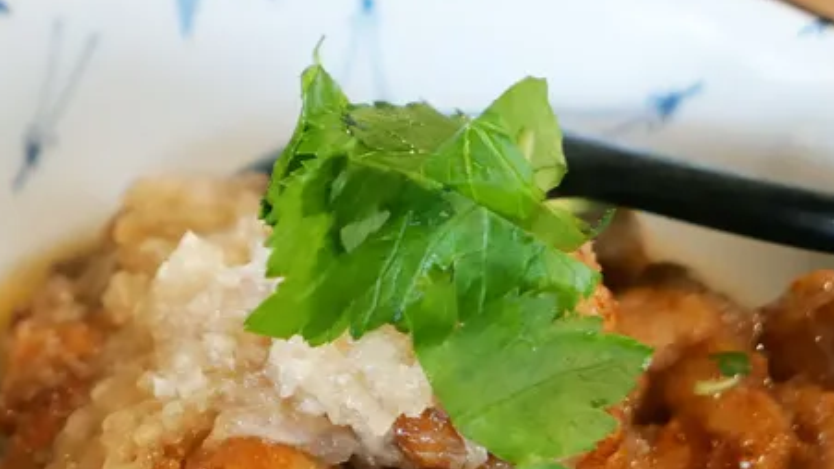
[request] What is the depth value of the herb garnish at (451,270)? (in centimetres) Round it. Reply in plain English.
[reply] In this image, the depth of the herb garnish at (451,270) is roughly 22 cm.
